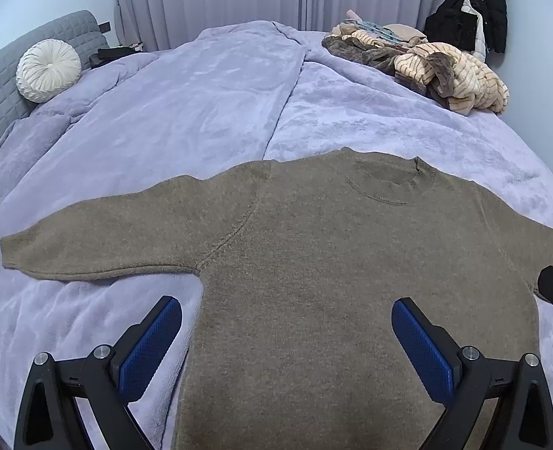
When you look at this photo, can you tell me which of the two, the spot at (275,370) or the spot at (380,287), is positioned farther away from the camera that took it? The spot at (380,287)
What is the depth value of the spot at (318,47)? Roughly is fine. Approx. 0.83 m
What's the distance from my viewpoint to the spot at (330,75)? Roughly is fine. Approx. 0.56 m
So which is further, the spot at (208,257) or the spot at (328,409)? The spot at (208,257)
